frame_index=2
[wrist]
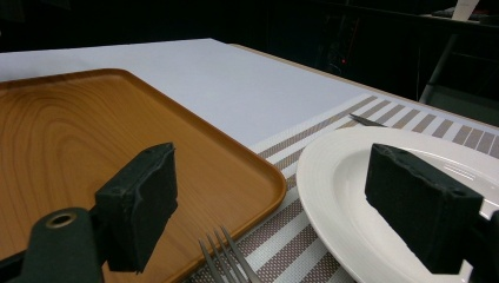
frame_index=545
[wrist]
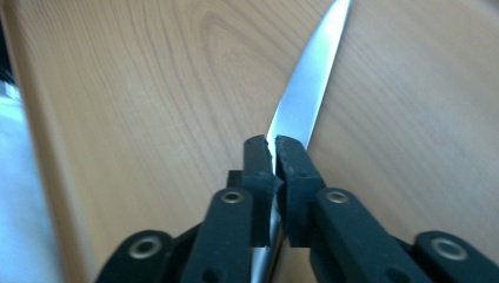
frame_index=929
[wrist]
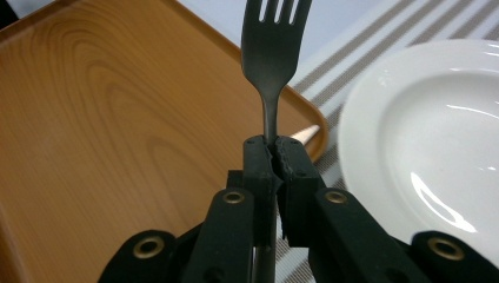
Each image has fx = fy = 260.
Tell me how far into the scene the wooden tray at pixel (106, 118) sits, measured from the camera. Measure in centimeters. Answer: 24.9 cm
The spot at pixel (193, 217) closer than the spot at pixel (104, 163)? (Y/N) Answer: Y
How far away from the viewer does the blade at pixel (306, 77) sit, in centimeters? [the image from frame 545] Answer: 12.6 cm
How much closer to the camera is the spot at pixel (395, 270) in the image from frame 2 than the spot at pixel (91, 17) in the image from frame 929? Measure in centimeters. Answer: 18.3 cm
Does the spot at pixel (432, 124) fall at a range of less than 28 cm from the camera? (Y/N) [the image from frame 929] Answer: Y
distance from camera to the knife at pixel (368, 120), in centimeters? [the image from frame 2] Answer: 35.3 cm
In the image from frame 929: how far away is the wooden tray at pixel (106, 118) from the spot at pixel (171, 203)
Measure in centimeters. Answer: 11.5 cm
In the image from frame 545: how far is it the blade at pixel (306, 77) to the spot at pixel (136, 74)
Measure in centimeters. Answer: 11.6 cm
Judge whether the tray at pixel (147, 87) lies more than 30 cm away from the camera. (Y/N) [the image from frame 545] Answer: N
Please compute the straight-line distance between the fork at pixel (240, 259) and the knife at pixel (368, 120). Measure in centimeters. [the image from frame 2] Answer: 28.1 cm
